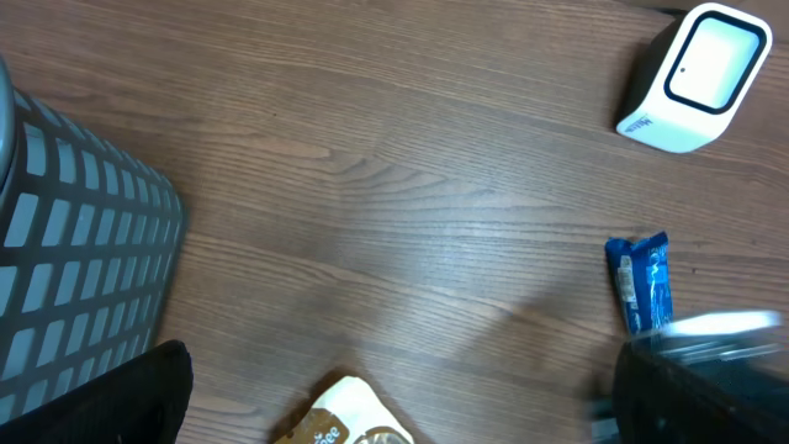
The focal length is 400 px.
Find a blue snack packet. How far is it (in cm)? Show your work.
Position in the image: (636, 259)
Endpoints: (636, 242), (647, 331)
Apparent span = √((647 − 636)² + (331 − 242)²) = 90 px
Actual span ≈ 9.3 cm
Depth = focal length × actual span ÷ apparent span = 400 × 9.3 ÷ 90 = 41.3 cm
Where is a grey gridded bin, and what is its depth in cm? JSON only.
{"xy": [91, 209], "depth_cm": 24.2}
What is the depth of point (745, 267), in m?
0.46
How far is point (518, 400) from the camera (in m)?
0.43
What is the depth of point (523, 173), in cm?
45.1
